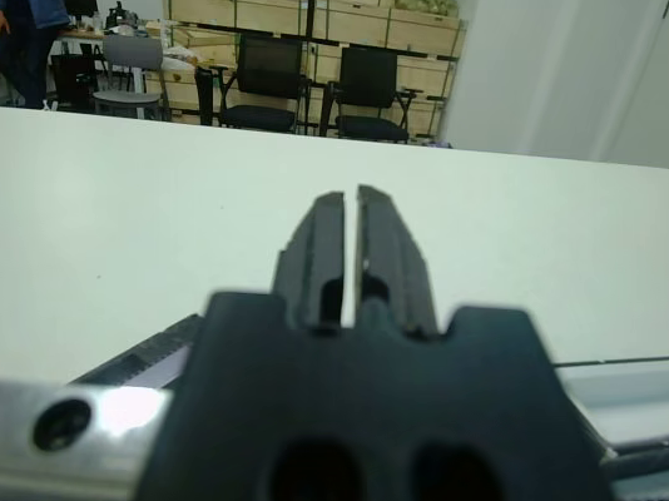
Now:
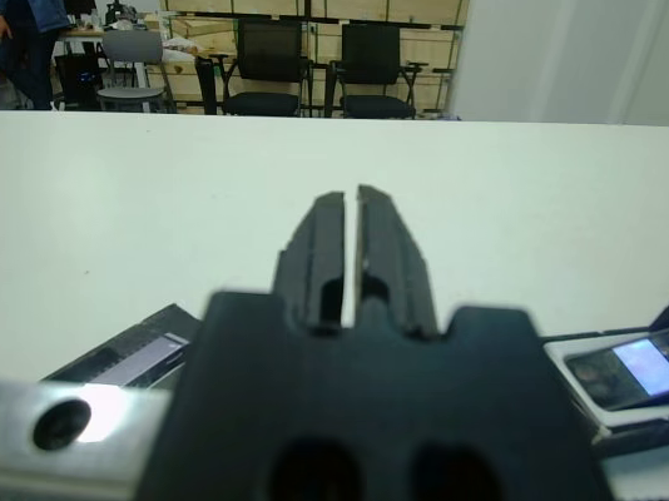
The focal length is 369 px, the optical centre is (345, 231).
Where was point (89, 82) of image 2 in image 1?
[84, 83]
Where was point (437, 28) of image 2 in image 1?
[433, 57]
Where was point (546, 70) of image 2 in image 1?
[535, 105]
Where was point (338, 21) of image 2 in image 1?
[339, 44]
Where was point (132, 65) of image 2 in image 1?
[129, 70]
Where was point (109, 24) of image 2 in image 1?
[110, 28]
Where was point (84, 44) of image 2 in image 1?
[82, 45]
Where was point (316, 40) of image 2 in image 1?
[315, 60]
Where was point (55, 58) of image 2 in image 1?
[52, 57]
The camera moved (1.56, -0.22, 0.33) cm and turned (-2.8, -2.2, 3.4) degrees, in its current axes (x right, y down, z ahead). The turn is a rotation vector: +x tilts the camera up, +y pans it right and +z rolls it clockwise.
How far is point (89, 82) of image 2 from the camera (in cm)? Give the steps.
Match in image 1: (84, 83)
Lens distortion: small
With the camera's turn undone = (84, 83) rotated by (2.8, 2.2, -3.4) degrees = (91, 81)
Disparity in x = 91 − 89 = 2 px, too small to triangulate
Depth ≈ 281.5 cm
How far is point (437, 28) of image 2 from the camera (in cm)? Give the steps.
Match in image 1: (433, 57)
Lens distortion: small
With the camera's turn undone = (433, 57) rotated by (2.8, 2.2, -3.4) degrees = (439, 27)
Disparity in x = 439 − 437 = 2 px, too small to triangulate
Depth ≈ 234.5 cm
